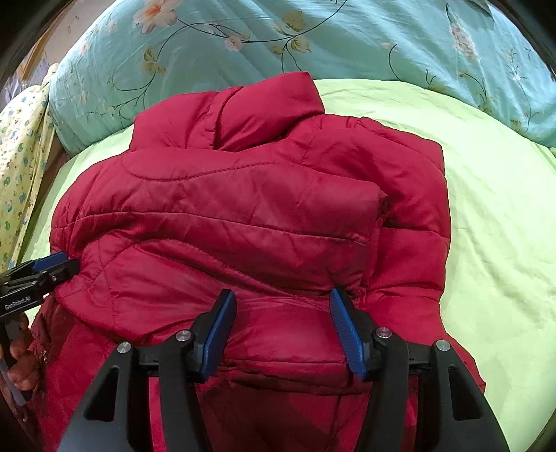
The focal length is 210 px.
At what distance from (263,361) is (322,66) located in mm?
363

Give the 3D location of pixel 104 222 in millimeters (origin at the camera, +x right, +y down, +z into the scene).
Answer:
(-120, -11, 108)

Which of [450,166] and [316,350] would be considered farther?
[450,166]

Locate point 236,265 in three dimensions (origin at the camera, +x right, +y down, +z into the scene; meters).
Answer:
(-0.023, 0.014, 0.107)

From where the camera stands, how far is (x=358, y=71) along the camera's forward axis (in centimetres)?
24.0

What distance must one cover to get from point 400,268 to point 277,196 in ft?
0.232

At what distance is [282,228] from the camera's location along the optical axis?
9.9 cm

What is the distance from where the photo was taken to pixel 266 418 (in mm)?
73

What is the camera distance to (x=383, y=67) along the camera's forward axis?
0.730 ft

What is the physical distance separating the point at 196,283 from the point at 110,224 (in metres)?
0.076

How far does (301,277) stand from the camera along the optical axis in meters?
0.103

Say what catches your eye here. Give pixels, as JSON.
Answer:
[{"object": "yellow patterned cloth", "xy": [21, 156]}]

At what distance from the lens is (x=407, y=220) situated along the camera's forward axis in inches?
3.91

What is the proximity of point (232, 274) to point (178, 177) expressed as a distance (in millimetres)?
61

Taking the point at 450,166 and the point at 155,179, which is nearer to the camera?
the point at 155,179

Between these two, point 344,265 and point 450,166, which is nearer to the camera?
point 344,265

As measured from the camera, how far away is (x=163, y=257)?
109 millimetres

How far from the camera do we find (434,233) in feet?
0.304
